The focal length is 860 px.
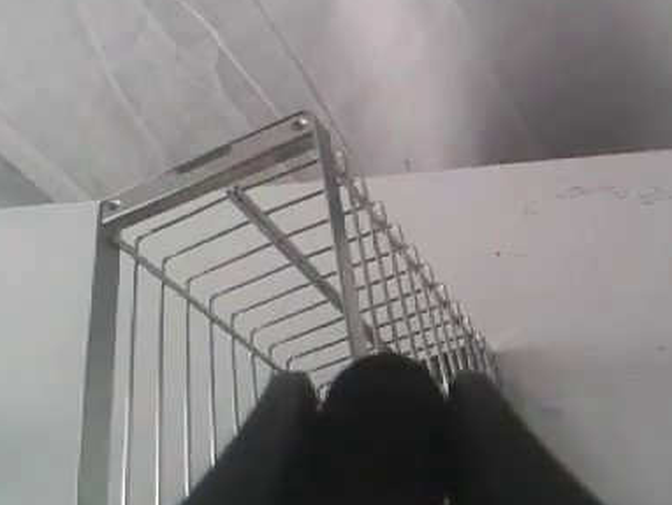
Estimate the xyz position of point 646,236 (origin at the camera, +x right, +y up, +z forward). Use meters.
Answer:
(0.178, 0.009, 0.494)

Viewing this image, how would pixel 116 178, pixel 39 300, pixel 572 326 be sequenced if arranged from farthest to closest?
pixel 116 178
pixel 39 300
pixel 572 326

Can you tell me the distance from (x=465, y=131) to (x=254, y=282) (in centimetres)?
23.7

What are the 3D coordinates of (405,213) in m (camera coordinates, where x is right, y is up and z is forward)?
(0.047, 0.026, 0.585)

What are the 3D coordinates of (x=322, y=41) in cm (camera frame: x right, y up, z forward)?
(-1.1, 16.9, 68.7)

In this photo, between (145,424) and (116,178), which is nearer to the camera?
(145,424)

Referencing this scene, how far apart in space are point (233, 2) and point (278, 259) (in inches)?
8.73

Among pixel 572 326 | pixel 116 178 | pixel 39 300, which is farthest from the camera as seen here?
pixel 116 178

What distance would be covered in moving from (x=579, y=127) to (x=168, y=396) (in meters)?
0.37

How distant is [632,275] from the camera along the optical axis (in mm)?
482

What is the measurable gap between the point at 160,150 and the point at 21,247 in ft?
0.72

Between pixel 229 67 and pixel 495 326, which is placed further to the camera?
pixel 229 67

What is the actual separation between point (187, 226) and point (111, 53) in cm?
22.4

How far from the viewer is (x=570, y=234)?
516 mm

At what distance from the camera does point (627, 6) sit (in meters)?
0.56

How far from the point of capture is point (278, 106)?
775 millimetres

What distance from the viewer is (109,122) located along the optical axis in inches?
35.02

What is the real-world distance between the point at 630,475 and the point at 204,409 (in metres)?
0.25

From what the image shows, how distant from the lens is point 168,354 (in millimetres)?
584

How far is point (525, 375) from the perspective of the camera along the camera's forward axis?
1.544 feet

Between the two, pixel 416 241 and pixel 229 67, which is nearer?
pixel 416 241

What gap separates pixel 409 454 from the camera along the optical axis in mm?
111

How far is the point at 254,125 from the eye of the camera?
81.5 centimetres
